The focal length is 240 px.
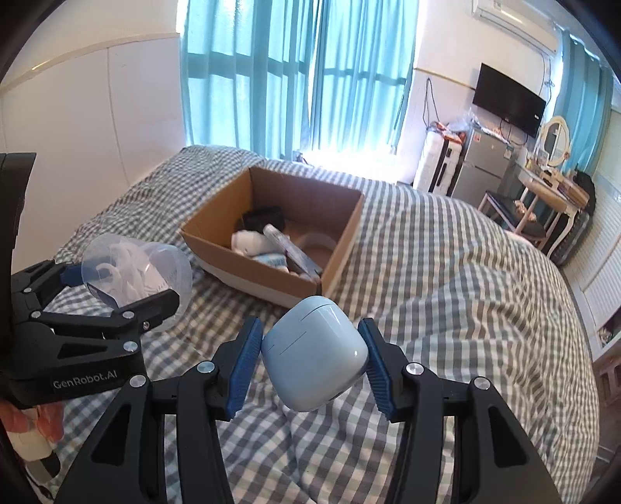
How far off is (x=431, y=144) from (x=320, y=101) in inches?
44.93

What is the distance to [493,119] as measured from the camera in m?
1.342

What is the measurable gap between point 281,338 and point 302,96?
7.347 ft

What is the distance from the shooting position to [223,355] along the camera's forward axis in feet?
0.275

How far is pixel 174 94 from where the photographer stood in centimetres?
65.1

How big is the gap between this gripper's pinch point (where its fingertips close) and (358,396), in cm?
12.2

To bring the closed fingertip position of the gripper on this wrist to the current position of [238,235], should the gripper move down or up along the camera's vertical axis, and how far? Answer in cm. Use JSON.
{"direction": "up", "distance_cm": 7.6}

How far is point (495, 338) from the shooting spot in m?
0.209

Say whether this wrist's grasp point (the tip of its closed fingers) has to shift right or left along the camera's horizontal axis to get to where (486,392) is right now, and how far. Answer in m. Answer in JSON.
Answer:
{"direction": "right", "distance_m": 0.058}

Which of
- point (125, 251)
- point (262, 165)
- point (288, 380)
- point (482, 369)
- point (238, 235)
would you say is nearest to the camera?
point (288, 380)

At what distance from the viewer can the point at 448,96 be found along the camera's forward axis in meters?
1.438

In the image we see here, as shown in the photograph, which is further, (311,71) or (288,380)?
(311,71)

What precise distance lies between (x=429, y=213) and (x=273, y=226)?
0.288m

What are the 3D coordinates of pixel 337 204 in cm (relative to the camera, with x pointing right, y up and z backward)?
(4.5, 9.2, -38.4)

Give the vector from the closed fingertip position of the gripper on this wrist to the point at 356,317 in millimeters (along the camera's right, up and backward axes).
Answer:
(64, -46, -202)

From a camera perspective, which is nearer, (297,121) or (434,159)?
(434,159)

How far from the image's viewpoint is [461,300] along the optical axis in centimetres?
25.7

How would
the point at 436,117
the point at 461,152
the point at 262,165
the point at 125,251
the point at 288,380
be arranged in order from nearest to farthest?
the point at 288,380, the point at 125,251, the point at 262,165, the point at 461,152, the point at 436,117

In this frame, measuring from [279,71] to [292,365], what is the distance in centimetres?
181.9

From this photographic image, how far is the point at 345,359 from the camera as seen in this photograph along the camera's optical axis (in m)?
0.086

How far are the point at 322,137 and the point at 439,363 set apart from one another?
2.420 meters

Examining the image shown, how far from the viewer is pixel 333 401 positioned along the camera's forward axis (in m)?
0.192

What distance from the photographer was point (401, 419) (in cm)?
6.1

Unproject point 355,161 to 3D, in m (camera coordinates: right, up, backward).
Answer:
(0.376, 0.826, -1.865)

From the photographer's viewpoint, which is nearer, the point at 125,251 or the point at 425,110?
the point at 125,251

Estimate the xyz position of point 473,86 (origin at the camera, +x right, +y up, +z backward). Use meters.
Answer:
(1.385, 1.480, -1.260)
